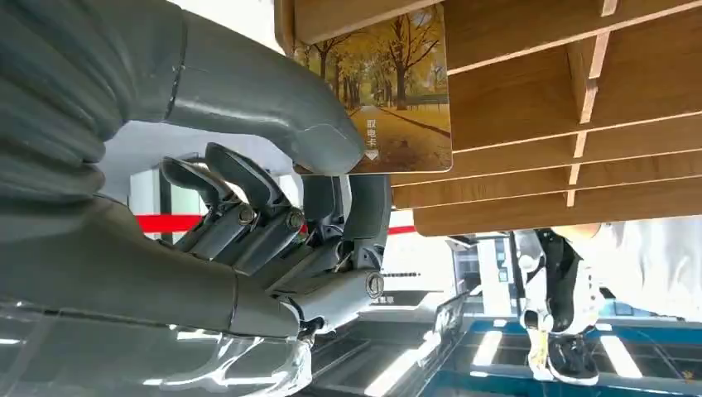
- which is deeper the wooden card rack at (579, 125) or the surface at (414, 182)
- The more distant is the surface at (414, 182).
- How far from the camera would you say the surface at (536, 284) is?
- It's roughly 170.5 cm from the lens.
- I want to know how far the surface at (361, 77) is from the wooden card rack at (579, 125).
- Somewhere around 10.1 cm.
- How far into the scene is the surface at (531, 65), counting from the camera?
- It's 17.2 cm away.
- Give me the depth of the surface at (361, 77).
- The depth is 13.0 cm.
